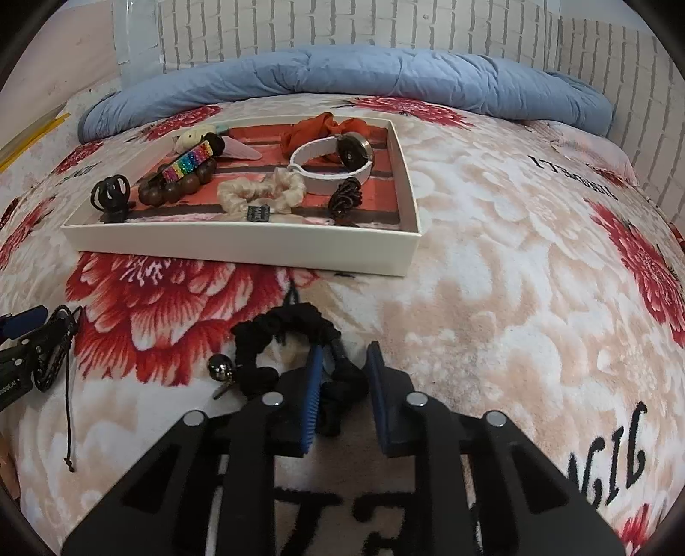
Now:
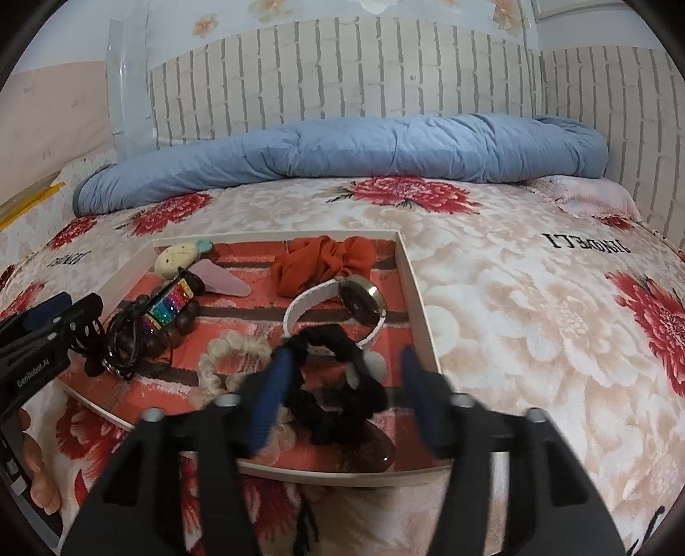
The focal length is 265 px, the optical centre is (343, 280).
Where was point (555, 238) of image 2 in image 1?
[540, 161]
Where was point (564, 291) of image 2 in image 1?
[537, 191]
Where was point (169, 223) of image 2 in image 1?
[181, 128]
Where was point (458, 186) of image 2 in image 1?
[456, 111]
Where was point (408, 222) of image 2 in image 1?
[402, 122]
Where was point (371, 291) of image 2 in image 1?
[364, 144]
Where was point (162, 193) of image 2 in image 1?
[172, 109]
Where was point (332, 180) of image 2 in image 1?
[337, 95]
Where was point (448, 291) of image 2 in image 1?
[429, 165]
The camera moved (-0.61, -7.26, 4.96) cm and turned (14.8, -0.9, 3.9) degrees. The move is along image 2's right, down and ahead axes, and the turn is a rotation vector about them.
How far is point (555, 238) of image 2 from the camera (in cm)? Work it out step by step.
In image 1: (540, 161)
Lens distortion: too large to triangulate
Estimated depth: about 32.6 cm
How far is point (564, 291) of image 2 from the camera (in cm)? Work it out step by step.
In image 1: (537, 191)
Lens distortion: too large to triangulate
Estimated depth: about 21.4 cm
